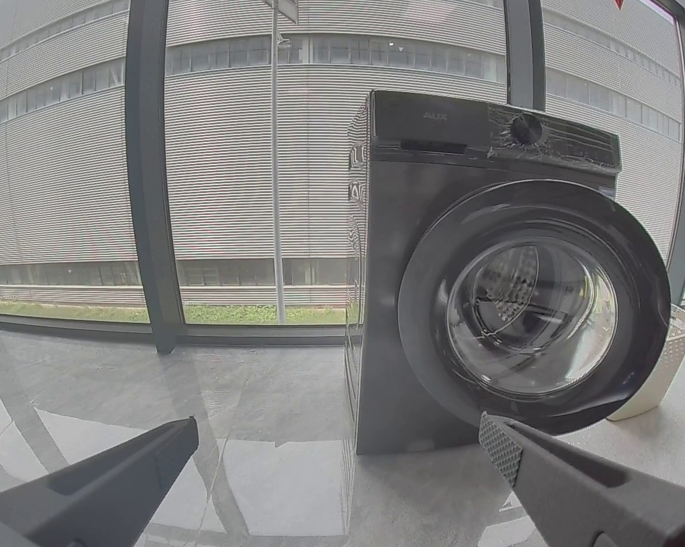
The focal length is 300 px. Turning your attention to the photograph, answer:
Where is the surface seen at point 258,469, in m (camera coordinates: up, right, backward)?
(-0.494, -0.207, -0.658)

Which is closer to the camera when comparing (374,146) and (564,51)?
(374,146)

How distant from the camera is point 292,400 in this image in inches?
36.17

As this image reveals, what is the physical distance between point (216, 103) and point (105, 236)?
74.3 centimetres

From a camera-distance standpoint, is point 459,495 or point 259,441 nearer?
point 459,495

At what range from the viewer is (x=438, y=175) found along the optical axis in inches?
19.34

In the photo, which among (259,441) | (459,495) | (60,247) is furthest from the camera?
(60,247)

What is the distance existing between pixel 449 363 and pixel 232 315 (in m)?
0.964

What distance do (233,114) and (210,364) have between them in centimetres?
95.6

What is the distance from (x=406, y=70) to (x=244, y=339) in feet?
4.075

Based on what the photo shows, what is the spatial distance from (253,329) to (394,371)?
80.1 cm

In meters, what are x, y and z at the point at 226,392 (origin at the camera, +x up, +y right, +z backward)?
(-0.402, -0.386, -0.930)

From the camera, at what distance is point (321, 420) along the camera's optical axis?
840mm

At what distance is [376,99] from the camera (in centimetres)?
44.8

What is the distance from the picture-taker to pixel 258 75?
0.957 m

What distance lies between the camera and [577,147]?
48.7 centimetres

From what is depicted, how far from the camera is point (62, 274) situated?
1.123m

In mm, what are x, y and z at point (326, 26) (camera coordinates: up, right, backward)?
(911, -52, -915)

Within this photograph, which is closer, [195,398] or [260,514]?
[260,514]

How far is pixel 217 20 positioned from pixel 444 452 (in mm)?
1625

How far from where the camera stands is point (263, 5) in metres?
0.867

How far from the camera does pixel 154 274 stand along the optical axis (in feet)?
3.310

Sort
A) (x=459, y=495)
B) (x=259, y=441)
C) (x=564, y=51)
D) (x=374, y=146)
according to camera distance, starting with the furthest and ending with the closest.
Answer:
(x=564, y=51) > (x=259, y=441) > (x=459, y=495) > (x=374, y=146)
